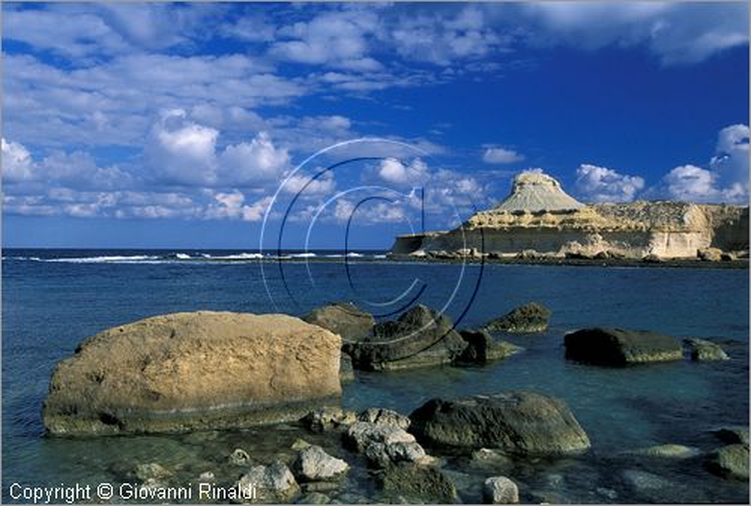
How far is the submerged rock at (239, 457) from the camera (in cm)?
1043.0
